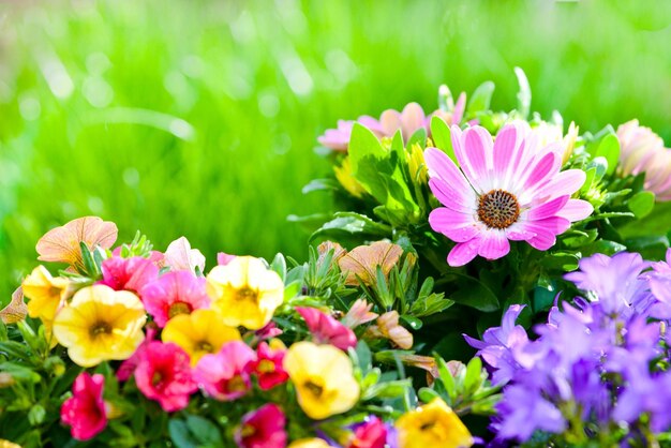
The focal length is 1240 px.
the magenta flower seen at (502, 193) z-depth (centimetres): 45
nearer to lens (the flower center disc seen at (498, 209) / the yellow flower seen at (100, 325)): yellow flower
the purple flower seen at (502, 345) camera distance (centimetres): 43
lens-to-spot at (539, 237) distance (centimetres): 44
